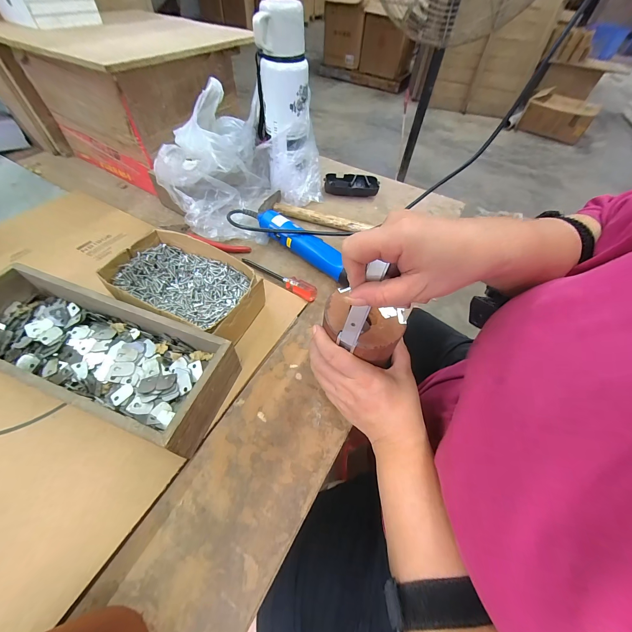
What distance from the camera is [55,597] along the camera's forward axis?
19.7cm

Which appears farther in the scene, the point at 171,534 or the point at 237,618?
the point at 171,534

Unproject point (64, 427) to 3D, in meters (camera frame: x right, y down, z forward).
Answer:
(-0.247, 0.109, 0.264)

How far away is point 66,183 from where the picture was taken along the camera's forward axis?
0.519 meters

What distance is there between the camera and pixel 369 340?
9.57 inches

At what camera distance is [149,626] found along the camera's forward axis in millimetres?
201

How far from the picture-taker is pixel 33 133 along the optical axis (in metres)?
0.566

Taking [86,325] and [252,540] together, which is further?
[86,325]

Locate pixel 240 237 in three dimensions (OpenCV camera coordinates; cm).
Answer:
(-12.9, -13.4, 45.9)

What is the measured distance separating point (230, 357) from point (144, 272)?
193 millimetres

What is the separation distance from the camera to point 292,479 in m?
0.261

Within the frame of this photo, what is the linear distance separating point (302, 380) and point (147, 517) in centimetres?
18.6

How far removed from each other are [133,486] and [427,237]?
1.034 feet

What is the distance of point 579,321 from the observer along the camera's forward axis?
0.152m

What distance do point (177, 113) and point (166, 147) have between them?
158 millimetres

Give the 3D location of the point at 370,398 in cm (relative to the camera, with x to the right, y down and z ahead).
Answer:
(4.9, 7.6, 24.5)

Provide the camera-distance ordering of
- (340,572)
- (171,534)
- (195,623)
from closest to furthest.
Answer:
(195,623)
(171,534)
(340,572)

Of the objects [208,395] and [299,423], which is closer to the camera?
[208,395]

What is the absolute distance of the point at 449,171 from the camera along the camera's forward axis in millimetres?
2131

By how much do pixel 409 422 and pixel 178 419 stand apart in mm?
194

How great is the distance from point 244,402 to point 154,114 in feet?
1.528

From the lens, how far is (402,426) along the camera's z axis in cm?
23.7

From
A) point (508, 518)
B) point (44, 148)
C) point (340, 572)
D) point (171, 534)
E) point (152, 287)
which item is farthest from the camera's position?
point (44, 148)
